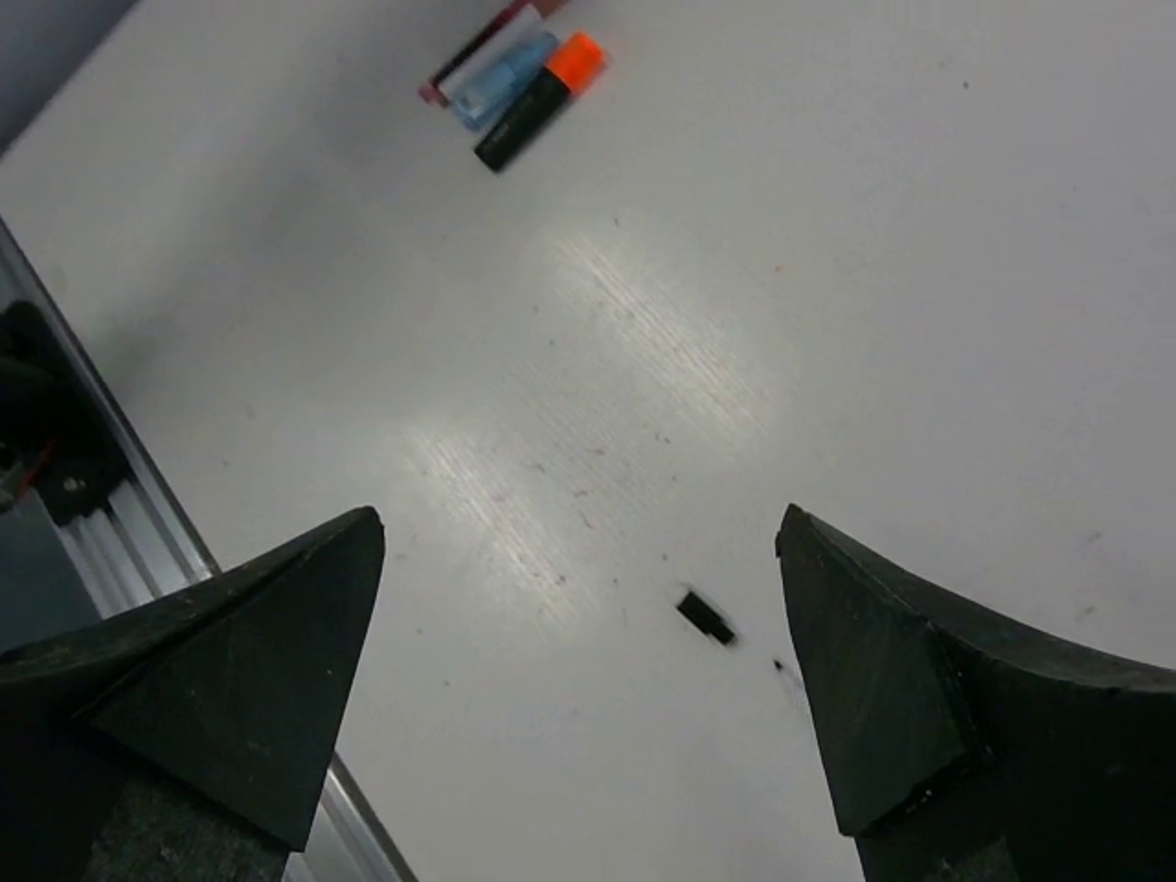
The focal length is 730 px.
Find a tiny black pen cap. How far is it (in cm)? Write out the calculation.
Pixel: (706, 618)
Opposite edges: (683, 597), (732, 642)
Apparent size = √((732 - 683)² + (642 - 597)²) = 67 px
Physical size ≈ 3.5 cm
Distance from the camera = focal length × physical size / apparent size = 730 × 3.5 / 67 = 38.1 cm
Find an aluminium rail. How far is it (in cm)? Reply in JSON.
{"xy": [111, 533], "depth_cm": 52.5}
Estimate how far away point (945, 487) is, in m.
0.376
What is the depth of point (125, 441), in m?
0.537
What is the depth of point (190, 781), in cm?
8.3
